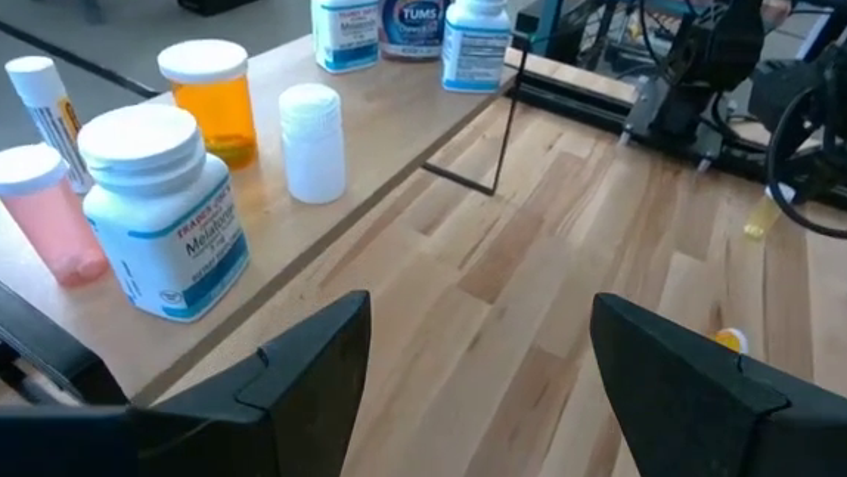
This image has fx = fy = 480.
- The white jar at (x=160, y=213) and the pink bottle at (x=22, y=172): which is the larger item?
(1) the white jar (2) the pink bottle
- (1)
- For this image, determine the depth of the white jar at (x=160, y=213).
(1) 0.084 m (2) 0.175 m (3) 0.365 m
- (2)
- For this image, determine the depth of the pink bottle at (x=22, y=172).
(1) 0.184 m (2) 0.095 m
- (1)
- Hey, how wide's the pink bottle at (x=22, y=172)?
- 0.025 m
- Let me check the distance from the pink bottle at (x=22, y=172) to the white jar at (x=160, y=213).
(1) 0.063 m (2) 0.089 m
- (1)
